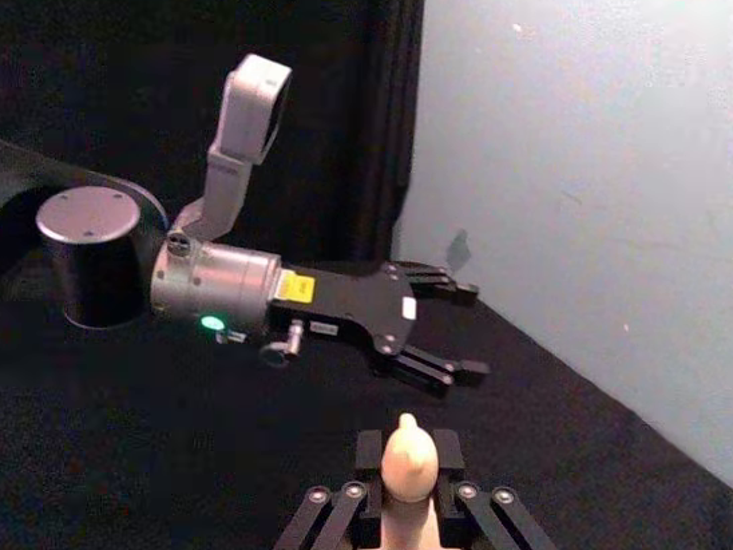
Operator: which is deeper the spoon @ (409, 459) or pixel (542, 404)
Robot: pixel (542, 404)
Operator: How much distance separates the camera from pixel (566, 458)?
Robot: Roughly 17.3 inches.
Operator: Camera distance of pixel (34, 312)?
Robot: Roughly 23.2 inches.
